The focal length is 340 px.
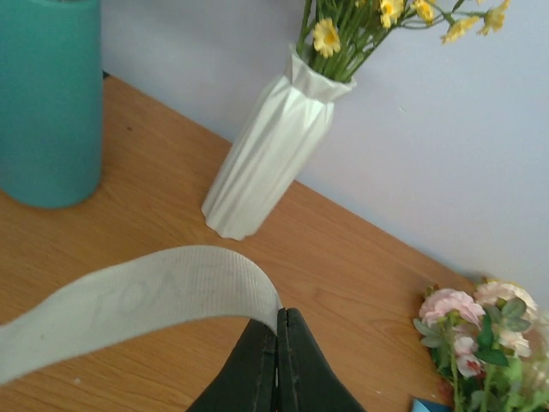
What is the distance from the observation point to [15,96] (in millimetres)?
255

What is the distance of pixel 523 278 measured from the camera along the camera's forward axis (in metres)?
0.617

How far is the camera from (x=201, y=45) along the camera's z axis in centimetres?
48.4

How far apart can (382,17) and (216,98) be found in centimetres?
34.9

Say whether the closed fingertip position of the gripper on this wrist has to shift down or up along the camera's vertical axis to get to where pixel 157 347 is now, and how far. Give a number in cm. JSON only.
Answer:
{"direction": "down", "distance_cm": 9.9}

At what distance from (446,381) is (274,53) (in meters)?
0.507

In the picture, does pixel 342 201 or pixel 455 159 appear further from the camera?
pixel 342 201

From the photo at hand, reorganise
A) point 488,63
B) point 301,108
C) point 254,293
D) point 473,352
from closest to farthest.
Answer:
point 254,293 → point 301,108 → point 488,63 → point 473,352

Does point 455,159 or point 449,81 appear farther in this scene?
point 455,159

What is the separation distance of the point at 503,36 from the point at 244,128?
32.6 centimetres

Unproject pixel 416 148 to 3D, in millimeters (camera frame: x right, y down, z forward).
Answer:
(219, -88, 505)

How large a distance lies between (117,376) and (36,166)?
0.662ft

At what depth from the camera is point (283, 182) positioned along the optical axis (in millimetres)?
366

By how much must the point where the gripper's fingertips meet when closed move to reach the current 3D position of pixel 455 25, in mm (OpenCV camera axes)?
(107, -142, 101)

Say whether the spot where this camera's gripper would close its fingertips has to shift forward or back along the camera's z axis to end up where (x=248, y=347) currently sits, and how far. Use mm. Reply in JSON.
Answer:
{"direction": "back", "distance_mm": 26}

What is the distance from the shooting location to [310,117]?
12.12 inches

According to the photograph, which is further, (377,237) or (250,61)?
(377,237)

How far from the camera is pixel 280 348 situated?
71 mm

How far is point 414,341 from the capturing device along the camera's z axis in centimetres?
47.5

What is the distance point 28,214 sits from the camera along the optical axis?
0.339 m

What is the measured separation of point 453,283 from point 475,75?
1.195ft

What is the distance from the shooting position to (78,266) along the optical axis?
33.1 centimetres

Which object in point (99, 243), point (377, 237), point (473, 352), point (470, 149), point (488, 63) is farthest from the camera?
point (377, 237)

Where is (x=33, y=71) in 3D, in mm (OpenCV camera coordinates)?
(-174, -98, 242)

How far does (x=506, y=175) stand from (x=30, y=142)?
0.599m

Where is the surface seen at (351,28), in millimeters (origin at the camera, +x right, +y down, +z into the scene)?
(57, -128, 239)

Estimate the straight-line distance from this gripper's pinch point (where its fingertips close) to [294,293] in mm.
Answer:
347
